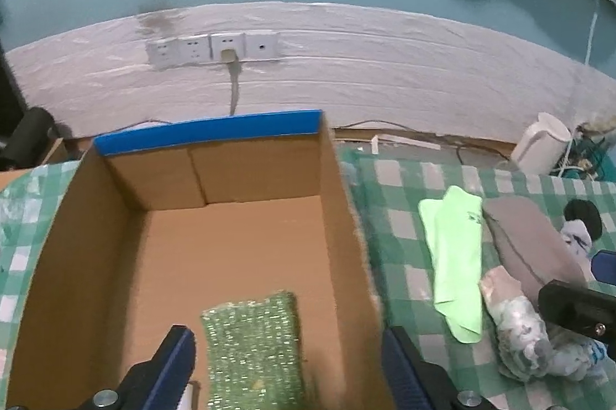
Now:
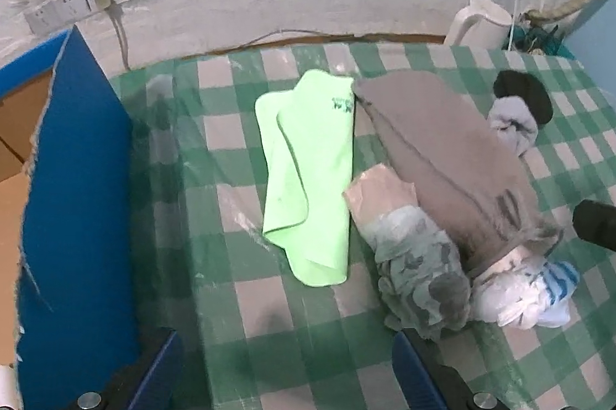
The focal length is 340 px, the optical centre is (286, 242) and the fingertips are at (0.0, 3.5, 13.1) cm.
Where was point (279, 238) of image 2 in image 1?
[443, 308]
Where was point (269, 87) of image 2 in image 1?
[426, 194]
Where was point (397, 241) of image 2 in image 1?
[517, 317]
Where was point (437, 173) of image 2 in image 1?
[534, 275]
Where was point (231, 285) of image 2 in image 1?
[417, 336]
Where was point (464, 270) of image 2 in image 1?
[548, 338]
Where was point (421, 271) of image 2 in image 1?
[529, 336]
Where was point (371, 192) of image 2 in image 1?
[499, 284]
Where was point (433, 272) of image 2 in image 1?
[536, 337]
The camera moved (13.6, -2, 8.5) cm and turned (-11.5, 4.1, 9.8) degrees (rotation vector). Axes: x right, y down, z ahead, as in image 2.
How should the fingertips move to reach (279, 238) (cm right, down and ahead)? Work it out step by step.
Same point in image 1: (443, 308)
Lens distortion: too large to triangulate
Depth ≈ 22.5 cm
Right of the camera = (x - centre x) · depth / focal length = (279 - 286) · 22.5 / 340 = -0.5 cm
Down from the camera = (y - centre y) · depth / focal length = (238 - 242) · 22.5 / 340 = -0.3 cm
From the fingertips = (right, down, depth) - fingertips = (-0.5, -0.3, 22.5) - (0.0, 3.5, 13.1) = (-0.5, -3.8, 9.4) cm
Between the fingers? no
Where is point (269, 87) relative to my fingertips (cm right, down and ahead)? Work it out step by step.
Same point in image 1: (426, 194)
Lens distortion: too large to triangulate
Depth ≈ 27.6 cm
Right of the camera ≈ -1.5 cm
Down from the camera ≈ -13.6 cm
From the fingertips = (right, down, depth) - fingertips = (-1.5, -13.6, 27.6) - (0.0, 3.5, 13.1) = (-1.5, -17.1, 14.5) cm
Between the fingers? no
